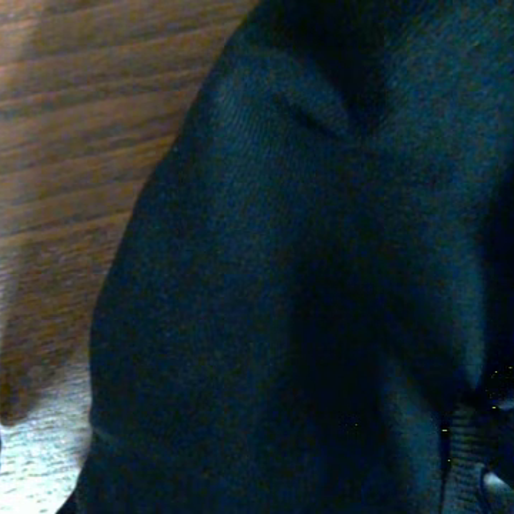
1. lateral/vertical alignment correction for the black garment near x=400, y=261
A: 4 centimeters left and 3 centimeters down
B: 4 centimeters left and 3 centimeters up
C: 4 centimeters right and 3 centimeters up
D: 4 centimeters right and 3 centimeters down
C
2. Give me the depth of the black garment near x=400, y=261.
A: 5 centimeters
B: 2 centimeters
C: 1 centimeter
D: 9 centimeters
D
